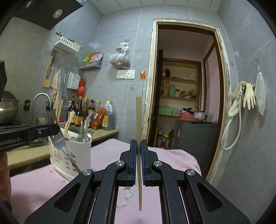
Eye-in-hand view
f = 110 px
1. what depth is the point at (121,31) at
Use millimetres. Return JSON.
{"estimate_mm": 917}
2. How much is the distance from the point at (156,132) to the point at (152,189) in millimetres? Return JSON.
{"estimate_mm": 1713}
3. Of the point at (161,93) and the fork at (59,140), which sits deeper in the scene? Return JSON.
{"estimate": "point at (161,93)"}
